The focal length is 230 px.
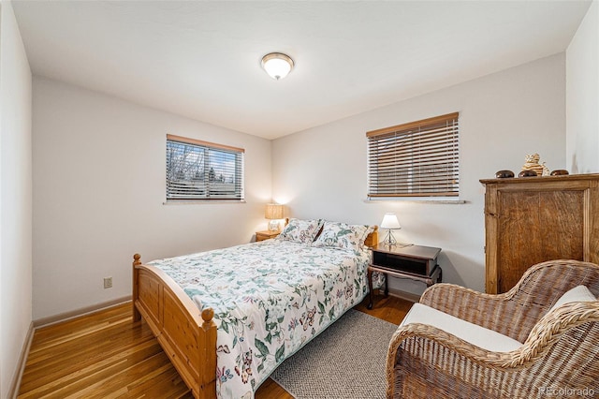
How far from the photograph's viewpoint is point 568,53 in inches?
76.7

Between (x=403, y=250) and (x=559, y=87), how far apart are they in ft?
6.60

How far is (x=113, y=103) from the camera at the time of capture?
2752 mm

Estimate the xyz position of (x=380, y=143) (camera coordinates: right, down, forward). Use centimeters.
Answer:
(113, -78, 318)

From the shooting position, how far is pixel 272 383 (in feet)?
5.27

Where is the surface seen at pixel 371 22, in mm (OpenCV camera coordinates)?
(515, -1268, 1640)

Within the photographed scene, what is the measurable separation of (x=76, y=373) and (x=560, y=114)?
14.8ft

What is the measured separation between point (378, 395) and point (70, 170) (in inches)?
139

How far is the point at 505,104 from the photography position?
7.47 feet

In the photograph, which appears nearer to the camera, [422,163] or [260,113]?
[422,163]

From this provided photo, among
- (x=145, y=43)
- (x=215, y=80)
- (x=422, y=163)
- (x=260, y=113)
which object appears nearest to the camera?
(x=145, y=43)

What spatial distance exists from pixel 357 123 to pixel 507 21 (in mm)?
1842

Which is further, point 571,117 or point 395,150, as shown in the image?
point 395,150

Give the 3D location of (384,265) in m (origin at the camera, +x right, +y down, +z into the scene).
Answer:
(1.00, 0.78, 2.69)

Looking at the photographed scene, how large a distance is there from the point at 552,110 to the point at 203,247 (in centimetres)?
437

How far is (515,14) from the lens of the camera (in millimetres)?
1578

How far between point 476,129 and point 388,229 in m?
1.42

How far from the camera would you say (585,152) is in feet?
5.46

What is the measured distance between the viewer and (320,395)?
1.50 meters

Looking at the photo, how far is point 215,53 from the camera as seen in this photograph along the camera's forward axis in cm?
195

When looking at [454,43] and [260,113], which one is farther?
[260,113]

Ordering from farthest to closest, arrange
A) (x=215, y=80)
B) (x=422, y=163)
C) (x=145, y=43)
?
(x=422, y=163), (x=215, y=80), (x=145, y=43)

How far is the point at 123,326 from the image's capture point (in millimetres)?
2303
